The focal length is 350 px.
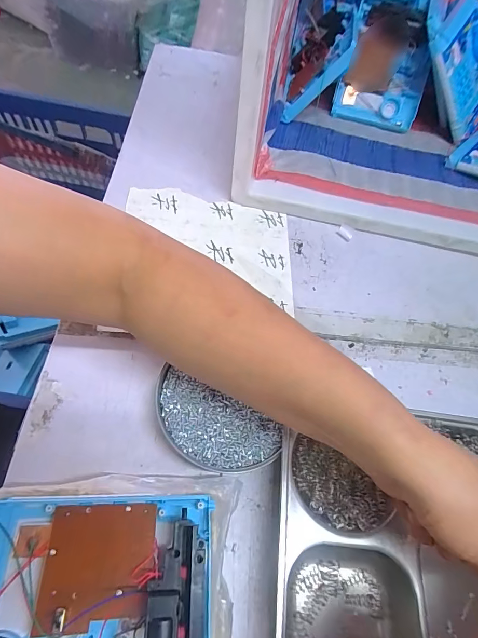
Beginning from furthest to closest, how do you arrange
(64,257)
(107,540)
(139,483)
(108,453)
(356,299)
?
(356,299), (108,453), (139,483), (107,540), (64,257)

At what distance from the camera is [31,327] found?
729 mm

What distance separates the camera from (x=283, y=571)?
0.275 meters

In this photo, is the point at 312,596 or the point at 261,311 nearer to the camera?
the point at 261,311

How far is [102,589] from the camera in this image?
231 mm

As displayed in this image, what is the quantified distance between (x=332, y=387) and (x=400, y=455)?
5.2cm

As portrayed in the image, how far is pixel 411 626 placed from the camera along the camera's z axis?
0.894 feet

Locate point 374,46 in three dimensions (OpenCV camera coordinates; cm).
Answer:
(21.2, -42.5, 56.1)

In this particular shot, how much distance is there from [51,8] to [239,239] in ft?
6.886

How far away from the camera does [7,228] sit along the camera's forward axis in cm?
19.3

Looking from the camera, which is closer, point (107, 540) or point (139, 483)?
point (107, 540)

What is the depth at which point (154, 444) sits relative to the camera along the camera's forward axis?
1.049 ft

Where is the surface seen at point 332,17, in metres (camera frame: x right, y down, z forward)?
(0.145, -0.466, 0.558)

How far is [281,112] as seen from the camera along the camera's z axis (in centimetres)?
54.5

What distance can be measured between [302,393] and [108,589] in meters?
0.189

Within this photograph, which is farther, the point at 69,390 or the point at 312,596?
the point at 69,390

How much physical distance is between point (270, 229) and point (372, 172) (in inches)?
7.26

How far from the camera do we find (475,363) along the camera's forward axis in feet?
1.319

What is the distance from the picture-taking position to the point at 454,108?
1.777 ft

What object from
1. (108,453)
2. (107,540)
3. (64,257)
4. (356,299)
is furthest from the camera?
(356,299)

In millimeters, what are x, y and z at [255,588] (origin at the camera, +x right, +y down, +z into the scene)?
(13, 216, 273)

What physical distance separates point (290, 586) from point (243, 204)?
0.427 m

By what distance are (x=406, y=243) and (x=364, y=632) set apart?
0.428 meters
